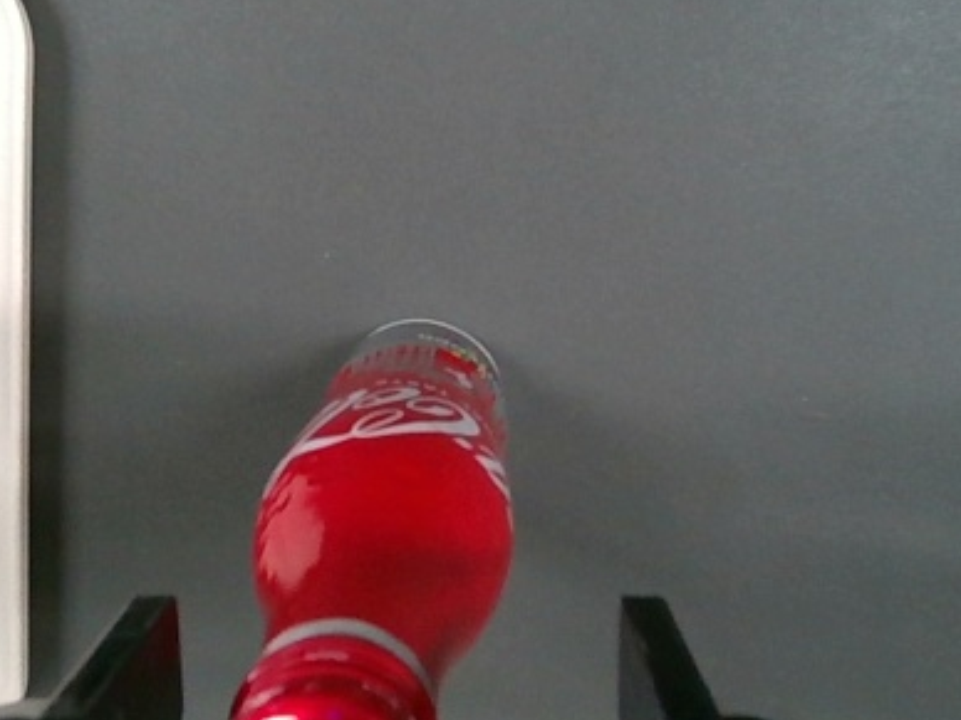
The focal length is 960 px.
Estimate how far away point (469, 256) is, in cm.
29.3
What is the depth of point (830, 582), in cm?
30.6
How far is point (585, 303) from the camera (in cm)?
29.4
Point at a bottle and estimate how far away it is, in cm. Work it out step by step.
Position in the image: (382, 535)
Opposite edges: (256, 584), (482, 627)
Span in the image = √((482 - 256)² + (627 - 584)²) = 230 px
Actual span ≈ 4.1 cm
Distance from the camera = focal length × actual span / span in the image = 960 × 4.1 / 230 = 17.1 cm
